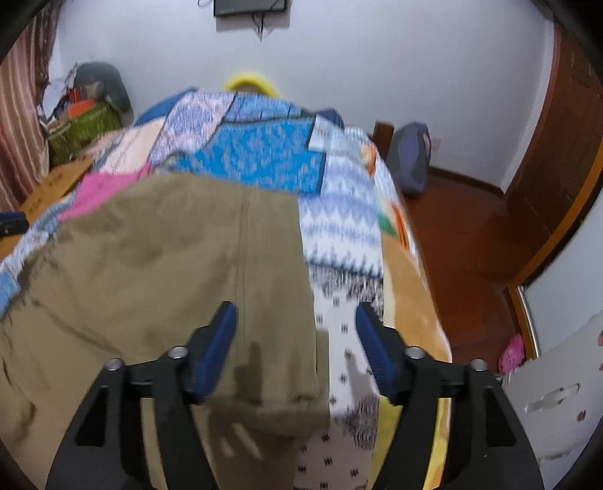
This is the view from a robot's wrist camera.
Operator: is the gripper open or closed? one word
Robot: open
Operator: At what distance from the camera does point (355, 380) appear?
Robot: 6.6 inches
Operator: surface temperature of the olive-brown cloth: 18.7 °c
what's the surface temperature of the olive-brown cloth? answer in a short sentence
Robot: the olive-brown cloth's surface temperature is 18.7 °c.
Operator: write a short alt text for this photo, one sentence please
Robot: a gripper reaches toward a plain olive-brown cloth spread over a colorful patchwork cover in a bedroom.
Operator: How far is the spot at pixel (158, 264) from me, looking through this camera?
Robot: 7.4 inches
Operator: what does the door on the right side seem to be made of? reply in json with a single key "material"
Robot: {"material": "wood"}
Operator: Using depth, how far is the spot at pixel (158, 264) from point (186, 222)?
Robot: 2.2 inches
